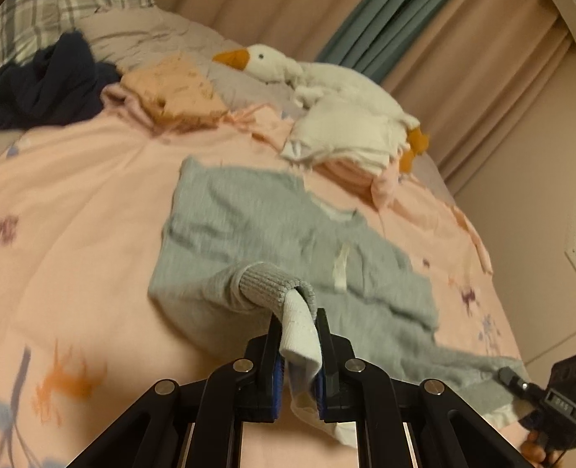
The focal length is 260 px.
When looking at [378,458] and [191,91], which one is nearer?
[378,458]

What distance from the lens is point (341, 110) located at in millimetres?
580

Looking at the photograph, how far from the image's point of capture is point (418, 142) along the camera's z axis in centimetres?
87.0

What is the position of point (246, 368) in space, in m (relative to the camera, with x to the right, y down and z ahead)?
(-0.014, 0.043, 0.074)

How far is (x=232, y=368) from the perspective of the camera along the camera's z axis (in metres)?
0.074

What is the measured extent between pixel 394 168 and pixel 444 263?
0.305 m

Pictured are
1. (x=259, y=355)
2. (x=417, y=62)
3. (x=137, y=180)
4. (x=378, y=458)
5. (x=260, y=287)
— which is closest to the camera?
(x=378, y=458)

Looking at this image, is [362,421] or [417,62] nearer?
[362,421]

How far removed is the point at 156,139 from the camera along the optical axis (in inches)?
14.37

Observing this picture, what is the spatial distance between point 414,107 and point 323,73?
2.360ft

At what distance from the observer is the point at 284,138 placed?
1.855ft

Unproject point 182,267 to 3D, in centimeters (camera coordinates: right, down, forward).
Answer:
(-10.9, 3.3, 24.9)

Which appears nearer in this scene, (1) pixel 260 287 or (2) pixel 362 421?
(2) pixel 362 421

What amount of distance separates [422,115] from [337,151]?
109.7 cm

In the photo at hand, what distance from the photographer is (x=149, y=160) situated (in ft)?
1.087

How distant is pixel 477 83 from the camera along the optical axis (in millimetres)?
1025

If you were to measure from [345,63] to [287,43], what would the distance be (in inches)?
12.11

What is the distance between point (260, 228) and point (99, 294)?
0.699 ft

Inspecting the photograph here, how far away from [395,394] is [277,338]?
4.8 cm

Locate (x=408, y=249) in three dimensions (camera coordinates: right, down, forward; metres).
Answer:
(0.279, 0.033, 0.556)

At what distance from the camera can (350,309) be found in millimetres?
329

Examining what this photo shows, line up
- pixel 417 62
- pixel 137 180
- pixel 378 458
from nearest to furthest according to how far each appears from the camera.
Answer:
pixel 378 458 → pixel 137 180 → pixel 417 62

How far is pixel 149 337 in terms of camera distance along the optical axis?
18.8 cm
